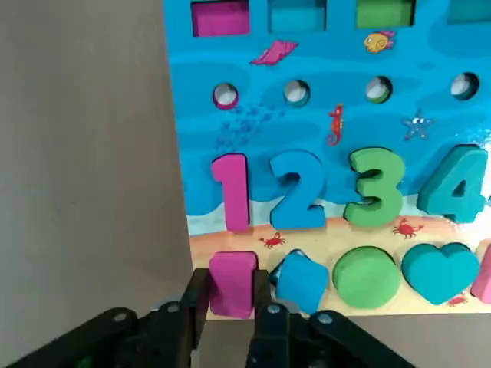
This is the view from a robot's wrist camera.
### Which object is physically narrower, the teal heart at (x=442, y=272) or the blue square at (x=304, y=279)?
the blue square

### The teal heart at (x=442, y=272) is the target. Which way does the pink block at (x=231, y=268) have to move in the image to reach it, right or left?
right

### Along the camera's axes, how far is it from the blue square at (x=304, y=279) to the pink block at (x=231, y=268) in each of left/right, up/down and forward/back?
1.5 inches left, 0.3 inches up, 0.3 inches back

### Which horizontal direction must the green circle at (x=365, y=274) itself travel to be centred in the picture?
left

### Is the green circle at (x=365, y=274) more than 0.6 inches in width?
yes

